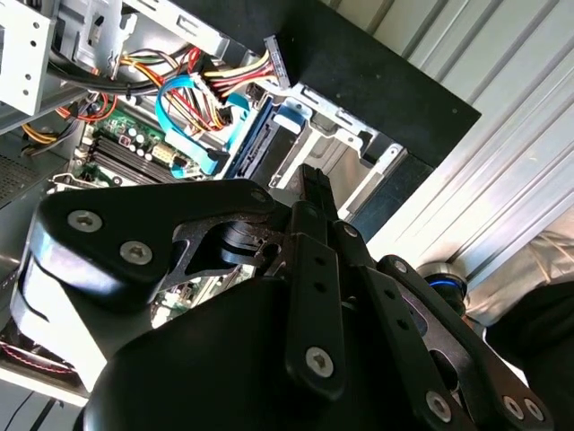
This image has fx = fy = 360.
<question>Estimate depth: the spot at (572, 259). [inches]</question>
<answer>About 25 in.</answer>
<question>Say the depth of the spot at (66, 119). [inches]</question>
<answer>Looks like 13 in.</answer>
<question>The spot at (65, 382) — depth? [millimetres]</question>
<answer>Roughly 367 mm from the viewpoint.</answer>
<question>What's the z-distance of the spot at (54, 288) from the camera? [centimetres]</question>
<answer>It's roughly 7 cm from the lens.</answer>
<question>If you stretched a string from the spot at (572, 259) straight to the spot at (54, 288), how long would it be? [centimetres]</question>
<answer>It's about 82 cm.</answer>
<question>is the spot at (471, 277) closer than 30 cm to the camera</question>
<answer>no</answer>
